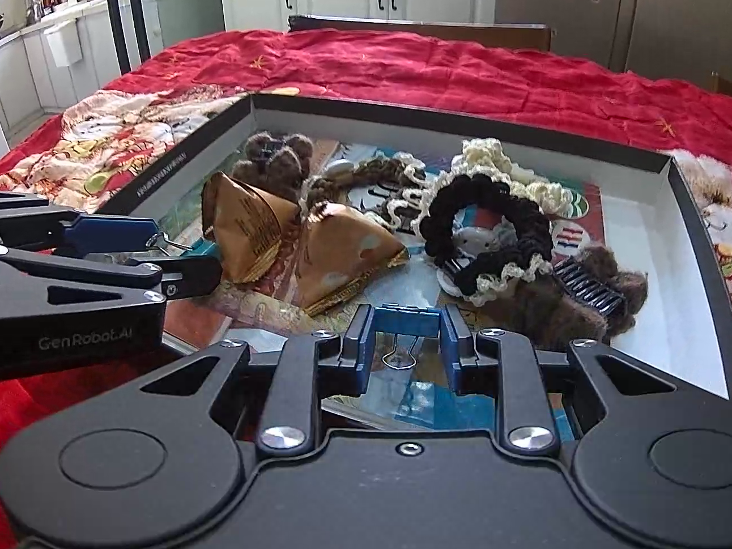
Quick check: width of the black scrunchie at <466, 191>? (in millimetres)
Around 58 mm

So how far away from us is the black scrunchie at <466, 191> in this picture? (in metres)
Around 0.193 m

